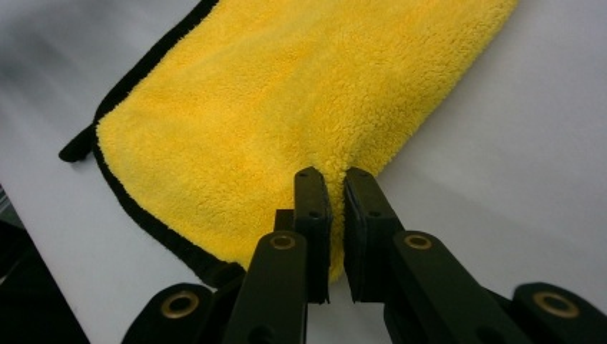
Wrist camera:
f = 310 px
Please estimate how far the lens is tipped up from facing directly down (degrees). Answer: 27
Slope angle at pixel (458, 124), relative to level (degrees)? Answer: 0
